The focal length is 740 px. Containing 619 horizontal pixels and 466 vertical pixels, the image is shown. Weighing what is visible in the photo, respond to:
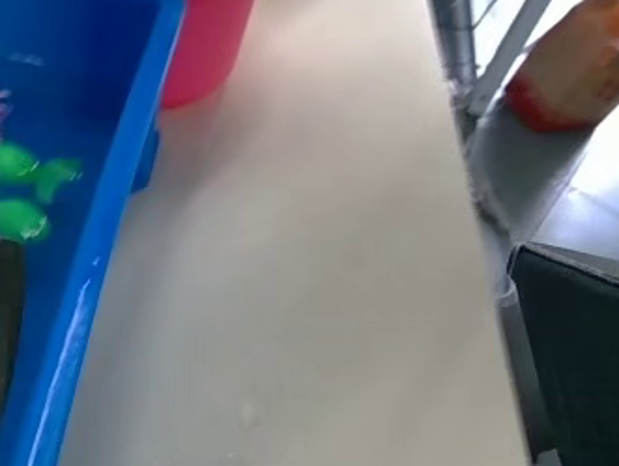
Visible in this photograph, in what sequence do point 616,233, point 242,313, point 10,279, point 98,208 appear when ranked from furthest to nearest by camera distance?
point 616,233, point 242,313, point 98,208, point 10,279

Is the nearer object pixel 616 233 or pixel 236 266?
pixel 236 266

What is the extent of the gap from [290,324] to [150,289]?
52 millimetres

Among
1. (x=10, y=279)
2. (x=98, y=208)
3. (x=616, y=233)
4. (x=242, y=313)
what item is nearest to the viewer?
(x=10, y=279)

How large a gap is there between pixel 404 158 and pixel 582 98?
4.040 feet

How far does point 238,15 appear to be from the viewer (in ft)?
0.972

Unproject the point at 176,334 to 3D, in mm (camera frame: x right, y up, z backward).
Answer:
(-45, -34, -243)

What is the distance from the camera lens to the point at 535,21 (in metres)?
1.352

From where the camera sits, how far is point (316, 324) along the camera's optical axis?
0.267 meters

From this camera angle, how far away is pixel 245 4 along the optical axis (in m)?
0.295

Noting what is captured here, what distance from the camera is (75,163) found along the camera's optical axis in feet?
0.872

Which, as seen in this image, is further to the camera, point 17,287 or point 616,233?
point 616,233

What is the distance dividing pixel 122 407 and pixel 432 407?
107 millimetres

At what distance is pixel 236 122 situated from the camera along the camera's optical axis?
1.100 ft

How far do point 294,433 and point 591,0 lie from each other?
4.595 ft

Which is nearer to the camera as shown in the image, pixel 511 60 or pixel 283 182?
pixel 283 182

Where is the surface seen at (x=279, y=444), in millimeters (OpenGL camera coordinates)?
(-10, -67, -228)

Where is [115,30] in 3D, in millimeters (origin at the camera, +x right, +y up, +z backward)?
(-69, 71, -256)

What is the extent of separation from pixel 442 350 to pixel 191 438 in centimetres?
10.4

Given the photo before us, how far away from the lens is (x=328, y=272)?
28.8cm

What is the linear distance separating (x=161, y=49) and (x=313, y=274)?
0.101 m

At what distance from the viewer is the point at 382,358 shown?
0.265 metres

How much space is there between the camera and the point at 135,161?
0.209 meters
